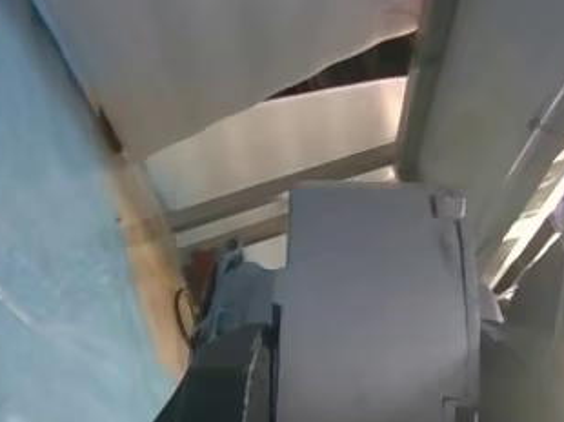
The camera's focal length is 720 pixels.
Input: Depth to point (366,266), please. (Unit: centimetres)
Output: 9.7 centimetres
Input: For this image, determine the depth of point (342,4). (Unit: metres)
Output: 0.834 metres
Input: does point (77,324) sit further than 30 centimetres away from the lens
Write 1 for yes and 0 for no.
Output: 1
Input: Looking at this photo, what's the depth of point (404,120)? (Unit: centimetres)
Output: 102.1 centimetres
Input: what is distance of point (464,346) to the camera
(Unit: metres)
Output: 0.090 metres
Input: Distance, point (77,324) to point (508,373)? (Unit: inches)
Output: 14.0 inches
